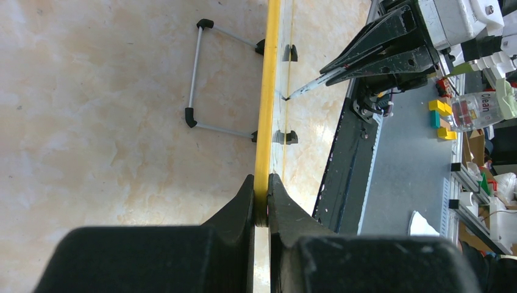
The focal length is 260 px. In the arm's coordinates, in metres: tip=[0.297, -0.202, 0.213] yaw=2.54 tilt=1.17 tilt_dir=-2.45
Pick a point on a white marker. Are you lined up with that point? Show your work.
White marker: at (335, 72)
Going straight down, the gripper lands at: (169, 193)
Error right in the picture ≈ 0.145 m
Error up in the picture ≈ 0.140 m
Picture right, in the arm's axes = (cos(yaw), sin(yaw)) = (cos(2.54), sin(2.54)) = (-0.824, 0.566)
Picture up, in the arm's axes = (-sin(yaw), cos(yaw)) = (-0.566, -0.824)
Move = error right × picture right + error up × picture up = 0.145 × (-0.824, 0.566) + 0.140 × (-0.566, -0.824) = (-0.199, -0.033) m
Target = tip + move = (0.297, -0.202) + (-0.199, -0.033) = (0.098, -0.235) m
Length of the move = √((-0.199)² + (-0.033)²) = 0.202 m
Lined up (within 0.02 m)? 0.202 ≥ 0.02, so no
